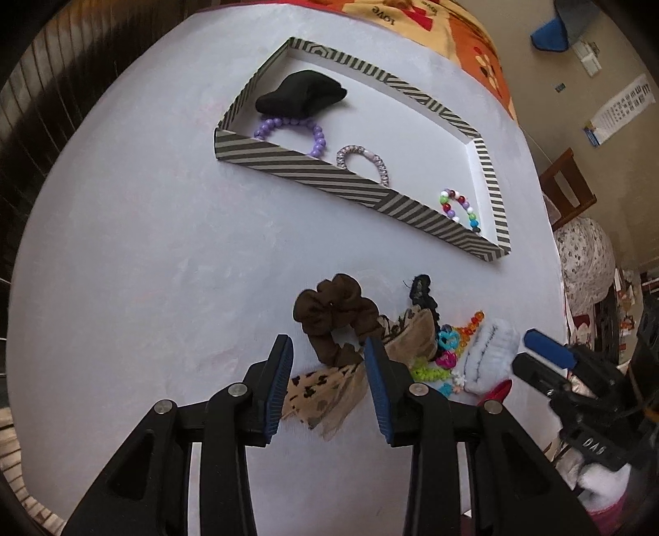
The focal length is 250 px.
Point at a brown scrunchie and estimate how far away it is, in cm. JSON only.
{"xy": [337, 306], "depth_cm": 14.8}
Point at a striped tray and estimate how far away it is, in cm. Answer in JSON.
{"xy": [234, 147], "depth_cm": 16.6}
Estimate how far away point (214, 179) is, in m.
0.17
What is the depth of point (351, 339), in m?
0.19
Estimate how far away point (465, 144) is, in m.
0.34
